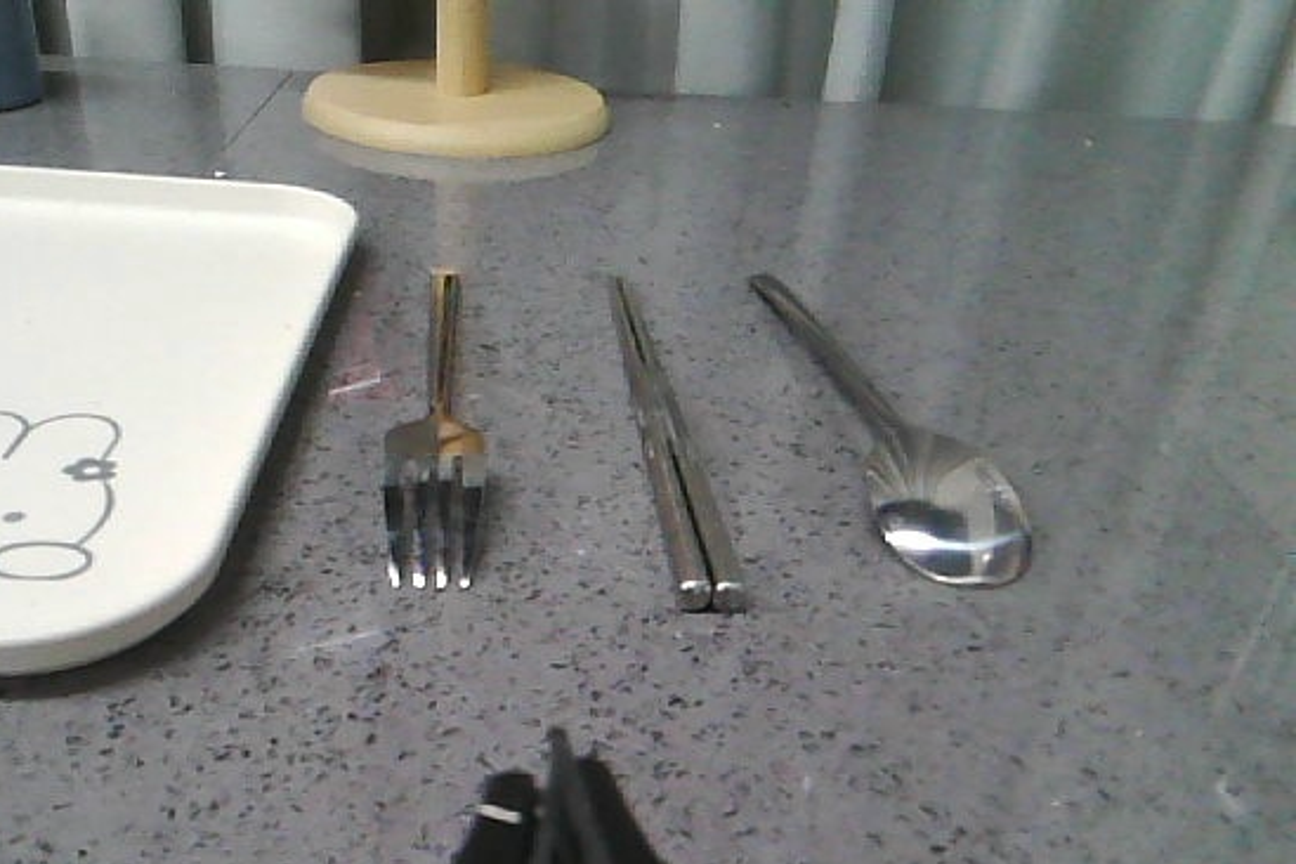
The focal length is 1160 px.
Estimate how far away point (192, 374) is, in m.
0.32
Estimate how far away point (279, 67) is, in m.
0.65
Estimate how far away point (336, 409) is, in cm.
31.0
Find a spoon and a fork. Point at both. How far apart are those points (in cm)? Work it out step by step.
Spoon: at (947, 508), depth ≈ 27.6 cm
Fork: at (433, 454), depth ≈ 26.9 cm
Gap across the image ≈ 12.2 cm
Depth gap = 27.6 - 26.9 = 0.7 cm
Straight-line distance = sqrt(gap across the image^2 + depth gap^2) = sqrt(12.2^2 + 0.7^2) = 12.2 cm
